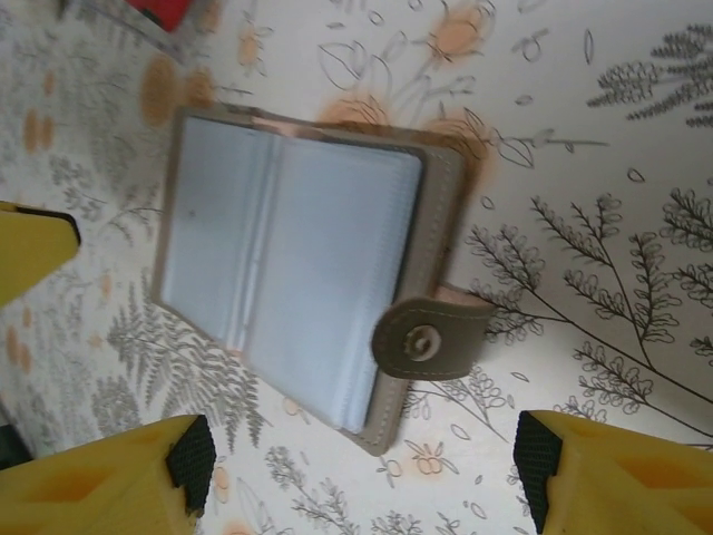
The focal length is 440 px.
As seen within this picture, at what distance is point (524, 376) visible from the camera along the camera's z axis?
12.2 centimetres

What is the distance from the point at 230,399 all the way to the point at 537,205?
0.529 ft

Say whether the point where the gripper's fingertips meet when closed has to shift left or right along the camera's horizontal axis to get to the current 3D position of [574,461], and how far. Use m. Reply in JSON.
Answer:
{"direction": "right", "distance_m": 0.034}

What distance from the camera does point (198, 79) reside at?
217 mm

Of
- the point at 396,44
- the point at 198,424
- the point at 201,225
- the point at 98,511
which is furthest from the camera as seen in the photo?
the point at 201,225

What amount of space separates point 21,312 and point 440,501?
0.425 meters

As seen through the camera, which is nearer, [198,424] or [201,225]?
[198,424]

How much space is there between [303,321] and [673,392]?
0.112 meters

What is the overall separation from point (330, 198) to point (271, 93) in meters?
0.067

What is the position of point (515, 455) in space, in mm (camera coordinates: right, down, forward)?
(34, 42, 96)

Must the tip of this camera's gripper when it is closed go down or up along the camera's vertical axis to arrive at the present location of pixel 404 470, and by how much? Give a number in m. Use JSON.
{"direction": "down", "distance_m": 0.034}

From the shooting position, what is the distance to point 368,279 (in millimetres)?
142

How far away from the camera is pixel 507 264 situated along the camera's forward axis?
0.125 metres

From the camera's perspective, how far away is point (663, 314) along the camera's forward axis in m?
0.102

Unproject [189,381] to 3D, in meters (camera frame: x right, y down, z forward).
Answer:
(-0.089, 0.060, 0.226)

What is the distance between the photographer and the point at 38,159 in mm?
362

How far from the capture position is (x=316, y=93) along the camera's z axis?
0.554ft

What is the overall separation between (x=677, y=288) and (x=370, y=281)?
8.2cm

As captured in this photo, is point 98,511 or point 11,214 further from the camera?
point 11,214

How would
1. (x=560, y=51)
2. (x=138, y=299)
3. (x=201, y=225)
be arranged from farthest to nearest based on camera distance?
(x=138, y=299)
(x=201, y=225)
(x=560, y=51)

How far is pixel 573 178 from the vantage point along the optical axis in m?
0.114

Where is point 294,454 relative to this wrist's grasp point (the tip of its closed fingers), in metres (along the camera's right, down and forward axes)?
(-0.028, 0.042, 0.086)

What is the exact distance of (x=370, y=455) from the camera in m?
0.156

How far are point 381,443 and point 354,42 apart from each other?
14.1 centimetres

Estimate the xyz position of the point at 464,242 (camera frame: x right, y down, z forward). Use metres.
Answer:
(0.032, -0.008, 0.133)

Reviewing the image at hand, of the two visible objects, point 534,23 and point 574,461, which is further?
point 534,23

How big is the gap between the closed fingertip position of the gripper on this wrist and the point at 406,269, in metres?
0.056
